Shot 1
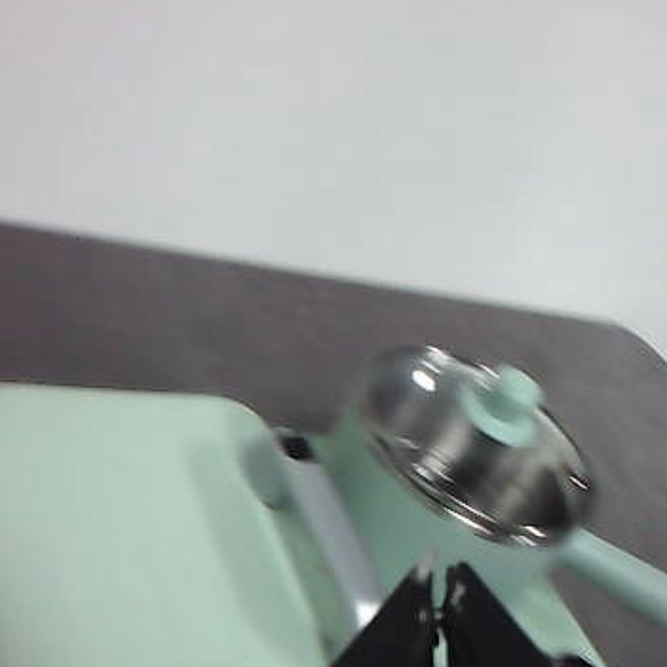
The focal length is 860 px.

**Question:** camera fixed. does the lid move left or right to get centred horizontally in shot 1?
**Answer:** left

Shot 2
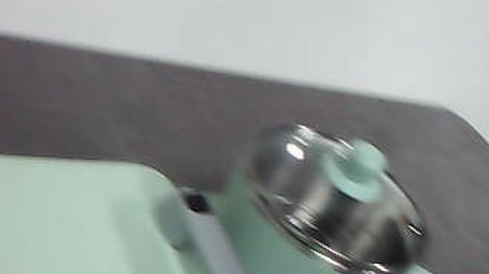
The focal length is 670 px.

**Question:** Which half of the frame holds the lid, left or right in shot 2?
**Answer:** right

